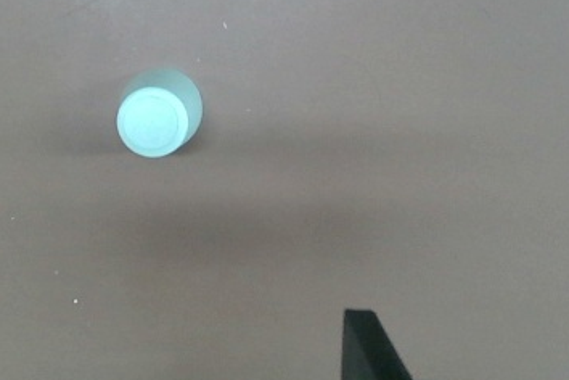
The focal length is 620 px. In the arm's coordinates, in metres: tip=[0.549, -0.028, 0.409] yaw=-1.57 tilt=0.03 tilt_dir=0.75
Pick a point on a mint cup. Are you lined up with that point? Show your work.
Mint cup: at (158, 115)
Spot straight below the gripper: (200, 122)
Offset right in the image ≈ -0.031 m
Offset up in the image ≈ 0.017 m
Image right, in the arm's axes = (cos(yaw), sin(yaw)) = (cos(-1.57), sin(-1.57)) = (0.001, -1.000)
Image up, in the arm's axes = (-sin(yaw), cos(yaw)) = (1.000, 0.001)
Move = offset right · image right + offset up · image up = -0.031 · (0.001, -1.000) + 0.017 · (1.000, 0.001) = (0.017, 0.031) m
New position = tip + move = (0.549, -0.028) + (0.017, 0.031) = (0.566, 0.003) m
Length of the move = √(0.017² + 0.031²) = 0.035 m
Lined up (within 0.02 m)? 0.035 ≥ 0.02, so no
